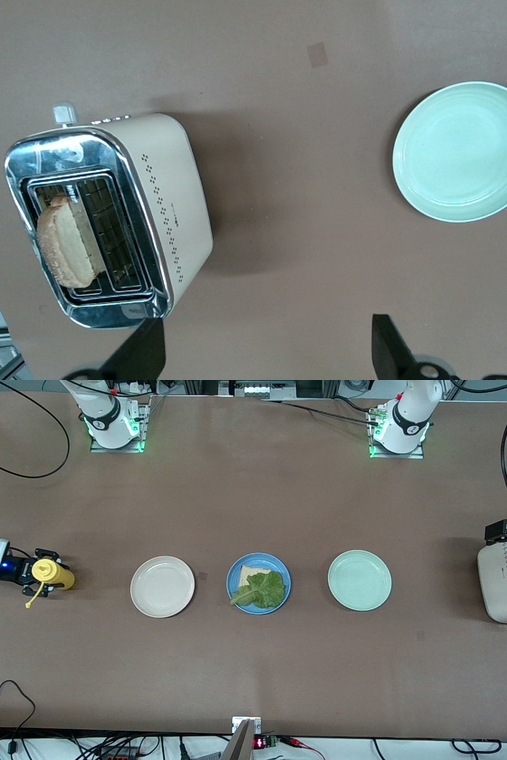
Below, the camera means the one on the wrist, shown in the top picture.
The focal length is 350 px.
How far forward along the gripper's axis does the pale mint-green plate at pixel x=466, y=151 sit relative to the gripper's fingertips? Estimated 34.6 centimetres.
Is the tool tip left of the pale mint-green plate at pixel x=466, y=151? yes
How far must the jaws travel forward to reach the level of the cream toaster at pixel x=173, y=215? Roughly 27.5 centimetres.
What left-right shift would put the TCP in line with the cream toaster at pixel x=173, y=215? 13.9 centimetres to the left, roughly.
